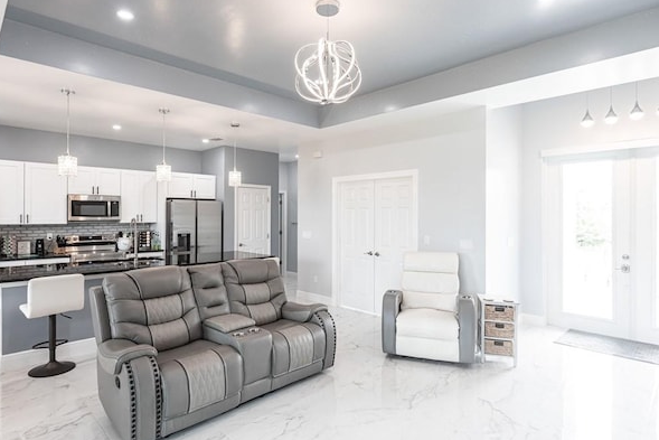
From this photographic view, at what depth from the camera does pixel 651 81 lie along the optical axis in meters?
4.40

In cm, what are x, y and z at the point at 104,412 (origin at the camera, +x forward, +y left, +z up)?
(277, 169, -144)

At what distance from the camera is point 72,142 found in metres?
5.94

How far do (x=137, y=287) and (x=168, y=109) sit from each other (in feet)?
8.47

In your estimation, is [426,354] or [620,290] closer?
[426,354]

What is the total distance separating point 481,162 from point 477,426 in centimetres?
291

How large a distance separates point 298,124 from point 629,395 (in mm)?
4631

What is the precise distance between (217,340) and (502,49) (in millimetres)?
3767

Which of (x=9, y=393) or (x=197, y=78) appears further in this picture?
(x=197, y=78)

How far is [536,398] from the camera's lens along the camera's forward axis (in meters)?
3.14

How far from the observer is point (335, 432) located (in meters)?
2.59

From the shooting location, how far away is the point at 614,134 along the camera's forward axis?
463cm

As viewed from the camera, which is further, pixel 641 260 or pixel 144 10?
pixel 641 260

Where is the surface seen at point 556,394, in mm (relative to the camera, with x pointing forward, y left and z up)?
(3204, -1896, -1461)

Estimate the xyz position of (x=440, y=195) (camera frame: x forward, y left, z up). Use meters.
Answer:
(4.91, -1.42, 0.31)

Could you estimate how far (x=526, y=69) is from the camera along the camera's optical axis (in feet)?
12.2

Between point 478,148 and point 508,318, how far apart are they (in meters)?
1.98

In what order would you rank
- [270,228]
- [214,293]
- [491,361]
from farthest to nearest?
[270,228] → [491,361] → [214,293]

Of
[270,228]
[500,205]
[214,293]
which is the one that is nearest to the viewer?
[214,293]

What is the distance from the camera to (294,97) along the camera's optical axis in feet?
17.1

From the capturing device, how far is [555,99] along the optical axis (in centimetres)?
509

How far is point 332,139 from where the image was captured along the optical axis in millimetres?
6239

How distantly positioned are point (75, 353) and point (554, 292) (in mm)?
5825
